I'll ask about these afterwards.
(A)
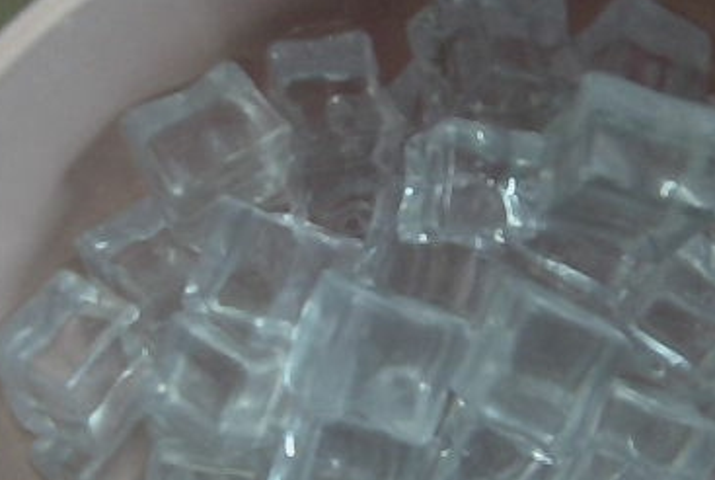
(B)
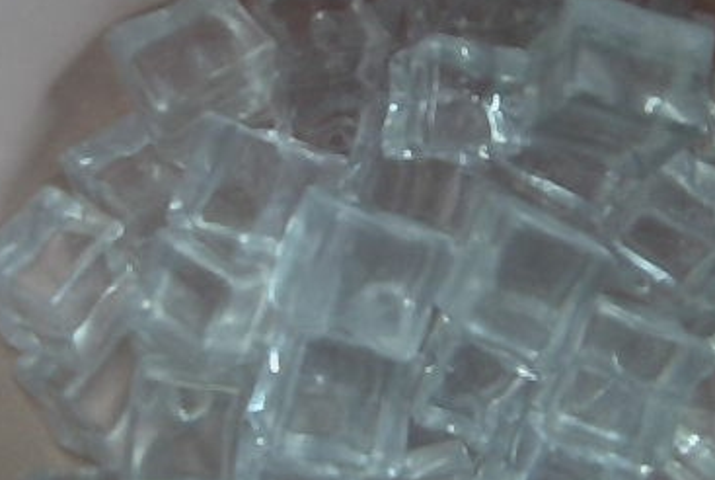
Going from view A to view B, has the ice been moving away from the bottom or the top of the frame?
the bottom
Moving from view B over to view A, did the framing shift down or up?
up
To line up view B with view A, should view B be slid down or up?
down
